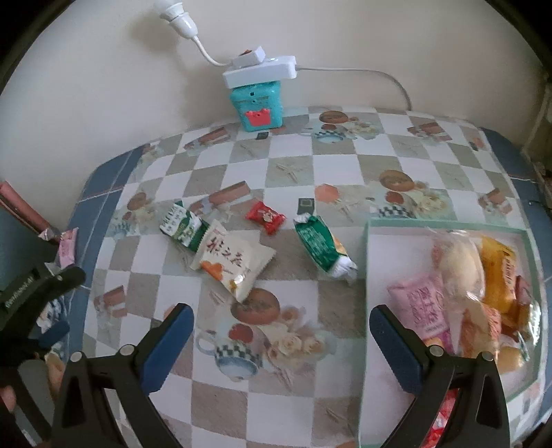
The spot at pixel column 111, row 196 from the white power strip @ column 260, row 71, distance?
15.4 inches

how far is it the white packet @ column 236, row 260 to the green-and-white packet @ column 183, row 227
3.3 inches

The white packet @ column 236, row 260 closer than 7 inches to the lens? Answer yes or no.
No

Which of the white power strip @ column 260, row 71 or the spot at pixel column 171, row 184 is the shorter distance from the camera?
The white power strip @ column 260, row 71

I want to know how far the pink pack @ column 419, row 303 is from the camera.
5.9 inches

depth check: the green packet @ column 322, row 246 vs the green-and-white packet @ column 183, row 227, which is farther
The green-and-white packet

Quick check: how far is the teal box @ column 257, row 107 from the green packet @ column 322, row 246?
10.2 inches

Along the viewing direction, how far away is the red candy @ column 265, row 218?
9.4 inches

